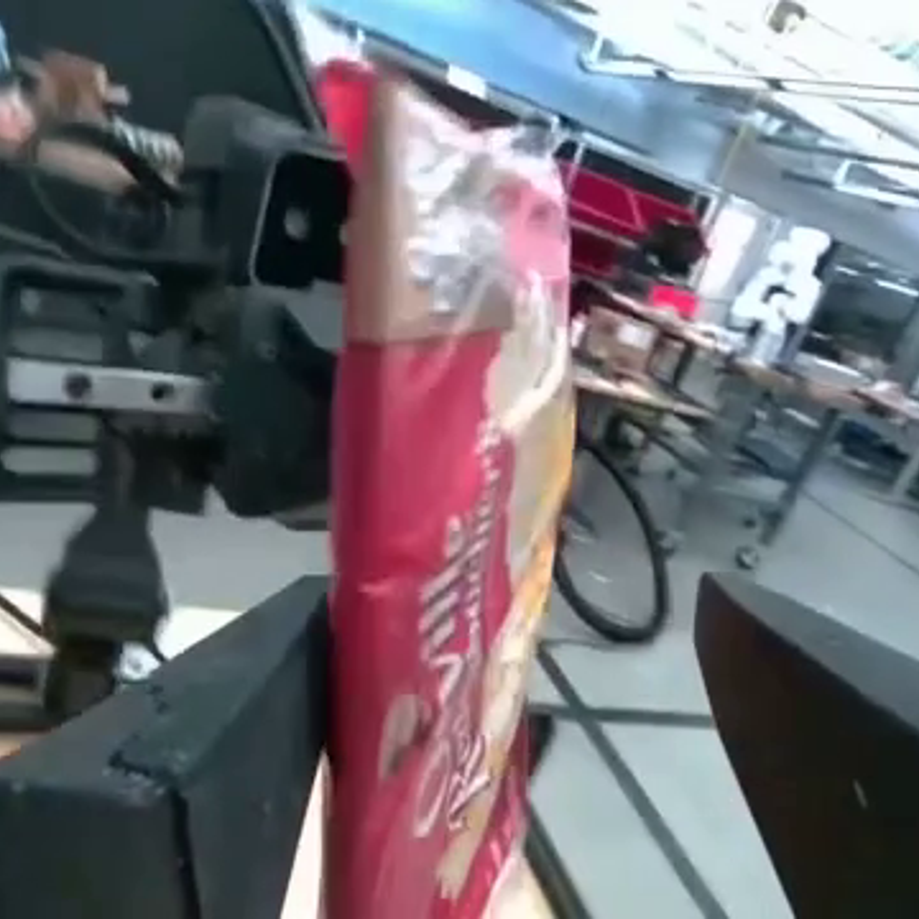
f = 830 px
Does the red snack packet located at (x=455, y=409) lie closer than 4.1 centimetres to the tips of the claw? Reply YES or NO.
YES.
